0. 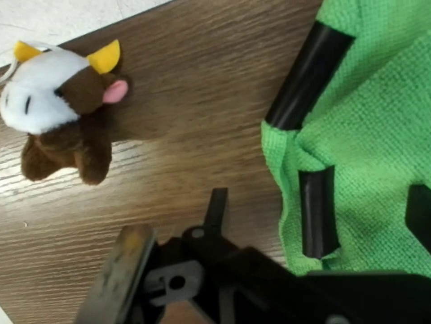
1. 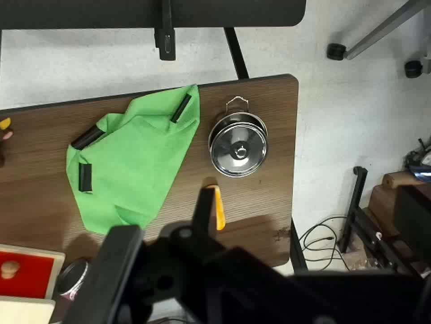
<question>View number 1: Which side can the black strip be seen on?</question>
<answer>left</answer>
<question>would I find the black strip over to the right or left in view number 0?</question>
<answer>right</answer>
